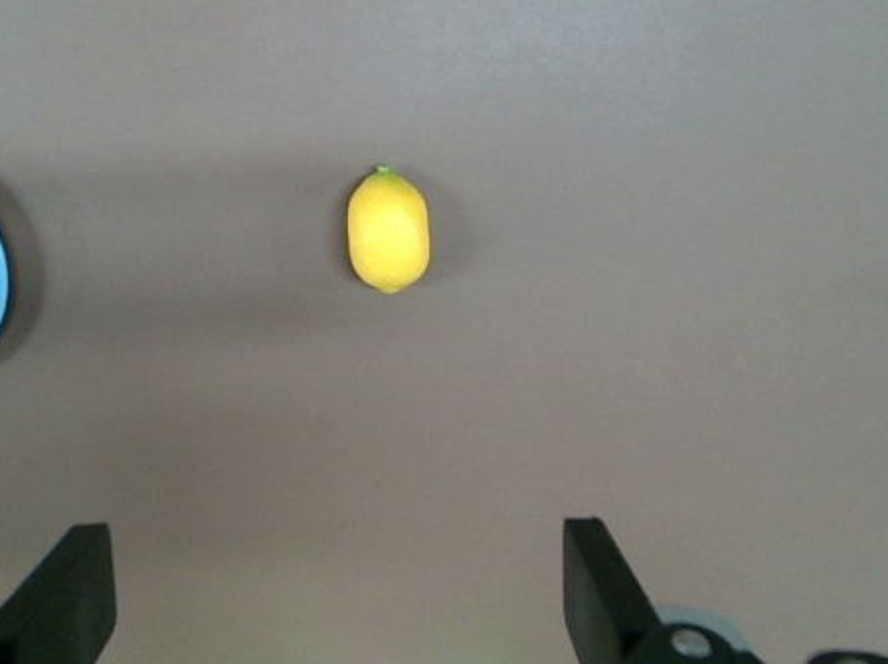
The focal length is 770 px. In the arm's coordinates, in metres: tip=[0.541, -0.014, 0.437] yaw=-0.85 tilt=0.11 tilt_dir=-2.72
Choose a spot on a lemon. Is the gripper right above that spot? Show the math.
Lemon: at (388, 220)
Going straight down, the gripper lands at: (387, 216)
Gap right in the image ≈ 0.002 m
Gap up in the image ≈ -0.003 m
Image right, in the arm's axes = (cos(yaw), sin(yaw)) = (cos(-0.85), sin(-0.85)) = (0.660, -0.751)
Image up, in the arm's axes = (-sin(yaw), cos(yaw)) = (0.751, 0.660)
Move = gap right × image right + gap up × image up = 0.002 × (0.660, -0.751) + (-0.003) × (0.751, 0.660) = (-0.001, -0.003) m
New position = tip + move = (0.541, -0.014) + (-0.001, -0.003) = (0.540, -0.017) m
Length of the move = √((-0.001)² + (-0.003)²) = 0.003 m
Lined up (within 0.02 m)? 0.003 < 0.02, so yes
